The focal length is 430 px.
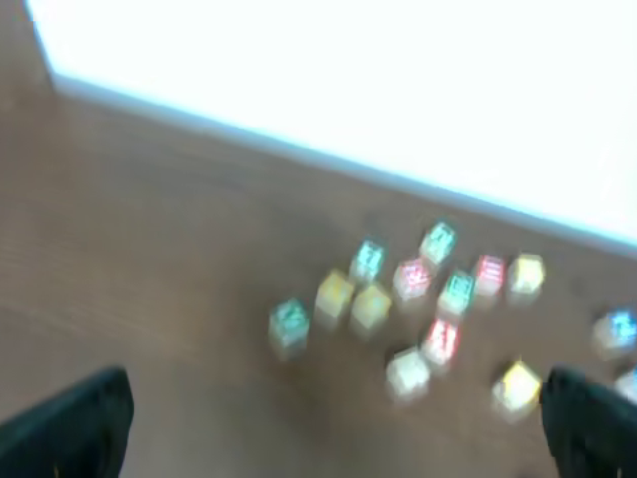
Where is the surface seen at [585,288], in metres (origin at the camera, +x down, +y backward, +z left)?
(0.065, -0.548, -0.350)

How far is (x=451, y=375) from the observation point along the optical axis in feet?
1.48

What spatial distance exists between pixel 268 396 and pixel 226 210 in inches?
9.37

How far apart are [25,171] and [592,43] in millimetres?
666

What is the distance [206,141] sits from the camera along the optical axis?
2.024 ft

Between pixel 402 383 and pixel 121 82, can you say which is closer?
pixel 402 383

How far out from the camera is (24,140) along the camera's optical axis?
22.43 inches

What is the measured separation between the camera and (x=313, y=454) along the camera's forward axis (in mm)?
387

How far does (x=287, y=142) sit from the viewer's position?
0.64 meters

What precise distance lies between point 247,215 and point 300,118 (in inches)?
6.48

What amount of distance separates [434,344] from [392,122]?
29.5 cm

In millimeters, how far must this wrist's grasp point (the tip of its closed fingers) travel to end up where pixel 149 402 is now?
358

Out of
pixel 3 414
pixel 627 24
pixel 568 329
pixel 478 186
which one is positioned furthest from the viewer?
pixel 478 186

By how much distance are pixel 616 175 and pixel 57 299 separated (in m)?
0.68

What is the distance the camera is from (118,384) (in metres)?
0.09

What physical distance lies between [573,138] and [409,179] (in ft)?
0.71

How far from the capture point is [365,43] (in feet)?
1.65

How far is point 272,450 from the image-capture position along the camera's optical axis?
0.39 metres

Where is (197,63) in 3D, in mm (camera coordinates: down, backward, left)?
(-236, -582, 163)

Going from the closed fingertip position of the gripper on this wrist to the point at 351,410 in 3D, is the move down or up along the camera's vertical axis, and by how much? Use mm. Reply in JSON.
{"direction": "down", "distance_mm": 132}

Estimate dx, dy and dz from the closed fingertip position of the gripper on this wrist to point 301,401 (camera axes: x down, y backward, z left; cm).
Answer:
(12.2, -31.9, 1.8)

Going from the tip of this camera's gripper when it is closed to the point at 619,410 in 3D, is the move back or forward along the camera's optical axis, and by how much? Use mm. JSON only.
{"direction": "back", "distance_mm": 26}

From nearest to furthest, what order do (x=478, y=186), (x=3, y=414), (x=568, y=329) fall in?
(x=3, y=414)
(x=568, y=329)
(x=478, y=186)

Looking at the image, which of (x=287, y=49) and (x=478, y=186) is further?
(x=478, y=186)

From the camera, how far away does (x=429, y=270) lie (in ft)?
1.74

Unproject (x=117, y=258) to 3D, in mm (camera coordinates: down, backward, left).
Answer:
(21, -483, 222)

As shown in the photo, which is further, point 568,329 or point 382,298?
point 568,329
